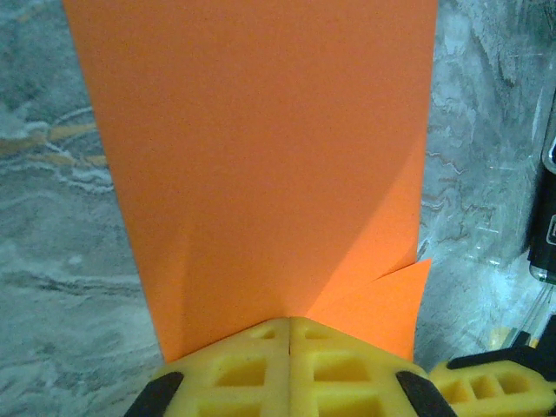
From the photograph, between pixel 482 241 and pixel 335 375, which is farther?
pixel 482 241

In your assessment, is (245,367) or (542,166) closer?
(245,367)

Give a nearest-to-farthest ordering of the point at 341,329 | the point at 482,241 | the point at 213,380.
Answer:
the point at 213,380
the point at 341,329
the point at 482,241

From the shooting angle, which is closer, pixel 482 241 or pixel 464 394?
pixel 464 394

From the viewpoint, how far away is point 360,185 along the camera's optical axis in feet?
0.34

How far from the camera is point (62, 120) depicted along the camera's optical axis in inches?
1.95

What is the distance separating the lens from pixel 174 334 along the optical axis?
0.07m

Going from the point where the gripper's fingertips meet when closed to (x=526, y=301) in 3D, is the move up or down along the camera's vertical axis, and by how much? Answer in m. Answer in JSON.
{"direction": "down", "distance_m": 0.074}

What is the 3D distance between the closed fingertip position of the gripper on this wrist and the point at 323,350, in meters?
0.02

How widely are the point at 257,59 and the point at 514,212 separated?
0.894 feet

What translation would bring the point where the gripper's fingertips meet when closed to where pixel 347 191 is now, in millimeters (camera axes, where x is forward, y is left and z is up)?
(8, -18, 40)

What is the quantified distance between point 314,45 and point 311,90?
0.01 meters

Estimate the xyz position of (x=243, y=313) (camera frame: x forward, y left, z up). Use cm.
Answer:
(8.2, 0.9, -2.5)

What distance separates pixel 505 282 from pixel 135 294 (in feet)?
1.07

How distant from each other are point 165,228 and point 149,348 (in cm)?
2.5

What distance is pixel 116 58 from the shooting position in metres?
0.05

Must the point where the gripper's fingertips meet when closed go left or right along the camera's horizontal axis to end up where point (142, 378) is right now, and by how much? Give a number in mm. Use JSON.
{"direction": "left", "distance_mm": 29}

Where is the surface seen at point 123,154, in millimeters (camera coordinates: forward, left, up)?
(56, 26, 9)

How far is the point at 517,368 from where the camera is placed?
143mm

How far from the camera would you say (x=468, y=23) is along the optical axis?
0.14 m

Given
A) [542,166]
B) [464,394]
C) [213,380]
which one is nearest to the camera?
[213,380]

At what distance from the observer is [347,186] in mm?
100

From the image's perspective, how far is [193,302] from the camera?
0.07m

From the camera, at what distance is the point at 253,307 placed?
0.08m

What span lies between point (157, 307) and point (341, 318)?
66mm

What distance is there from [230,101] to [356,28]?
46mm

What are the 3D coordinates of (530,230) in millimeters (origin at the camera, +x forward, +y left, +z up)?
(326, -240, -21)
